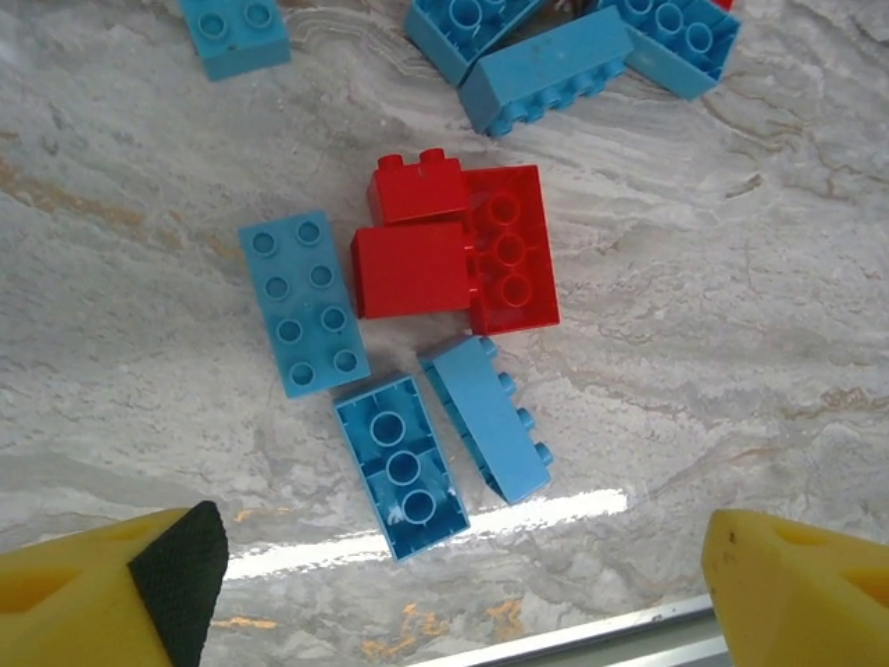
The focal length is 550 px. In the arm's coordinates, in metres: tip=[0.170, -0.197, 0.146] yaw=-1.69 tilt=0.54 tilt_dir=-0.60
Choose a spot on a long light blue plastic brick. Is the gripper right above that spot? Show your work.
Long light blue plastic brick: pixel (461, 374)
Going straight down, the gripper lands at: (375, 437)
Offset right in the picture: about 0.029 m
Offset up in the picture: about 0.024 m
Picture right, in the arm's axes = (cos(yaw), sin(yaw)) = (cos(-1.69), sin(-1.69)) = (-0.119, -0.993)
Picture up, in the arm's axes = (-sin(yaw), cos(yaw)) = (0.993, -0.119)
Move = offset right * picture right + offset up * picture up = 0.029 * (-0.119, -0.993) + 0.024 * (0.993, -0.119) = (0.020, -0.032) m
New position = tip + move = (0.170, -0.197) + (0.020, -0.032) = (0.190, -0.229) m
Distance to move = sqrt(0.020^2 + (-0.032)^2) = 0.038 m
Lined up (within 0.02 m)? 0.038 >= 0.02, so no
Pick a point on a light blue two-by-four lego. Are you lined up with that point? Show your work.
Light blue two-by-four lego: pixel (454, 31)
Going straight down, the gripper lands at: (375, 437)
Offset right in the picture: about 0.029 m
Offset up in the picture: about 0.156 m
Picture right, in the arm's axes = (cos(yaw), sin(yaw)) = (cos(-1.69), sin(-1.69)) = (-0.119, -0.993)
Picture up, in the arm's axes = (-sin(yaw), cos(yaw)) = (0.993, -0.119)
Move = offset right * picture right + offset up * picture up = 0.029 * (-0.119, -0.993) + 0.156 * (0.993, -0.119) = (0.151, -0.047) m
New position = tip + move = (0.170, -0.197) + (0.151, -0.047) = (0.321, -0.244) m
Distance to move = sqrt(0.151^2 + (-0.047)^2) = 0.158 m
Lined up (within 0.02 m)? 0.158 >= 0.02, so no
